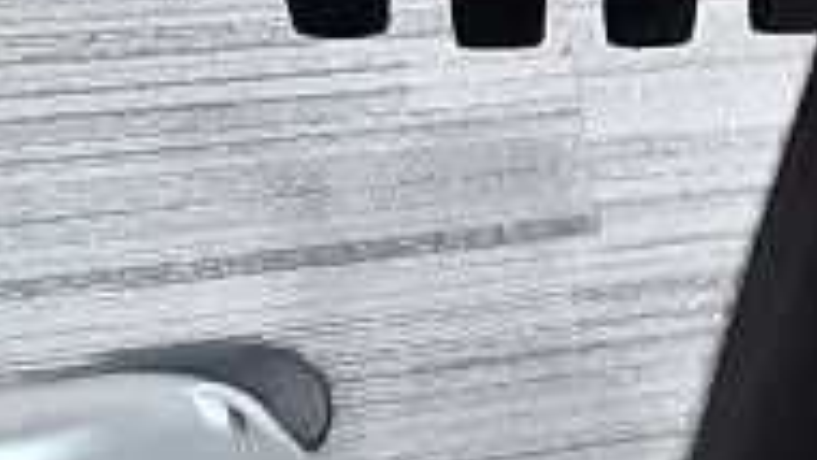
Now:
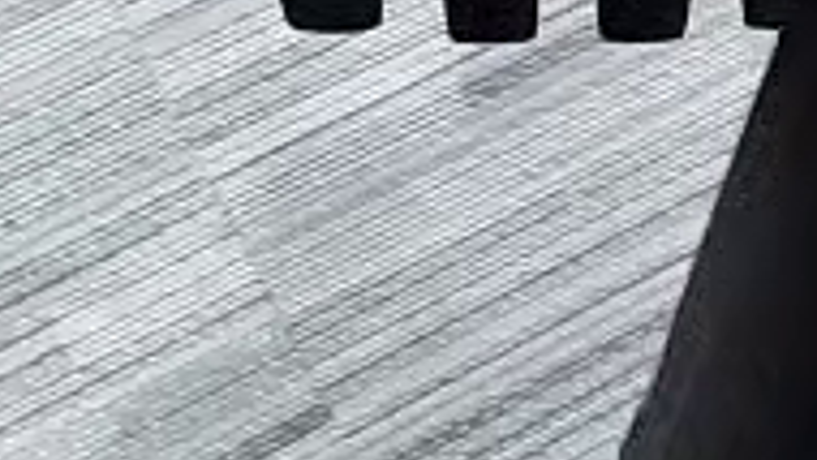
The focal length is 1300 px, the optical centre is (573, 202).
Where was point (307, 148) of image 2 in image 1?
hidden
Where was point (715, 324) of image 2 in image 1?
on the gripper
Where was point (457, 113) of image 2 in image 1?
hidden
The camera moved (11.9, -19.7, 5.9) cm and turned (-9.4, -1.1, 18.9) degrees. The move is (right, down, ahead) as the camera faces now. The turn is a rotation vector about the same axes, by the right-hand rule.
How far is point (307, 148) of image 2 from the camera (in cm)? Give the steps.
Match in image 1: hidden, so can't triangulate
Estimated depth ~ 59.3 cm
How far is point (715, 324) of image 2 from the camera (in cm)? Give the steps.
Match in image 1: it moves with the camera, so can't triangulate
Estimated depth ~ 7.0 cm
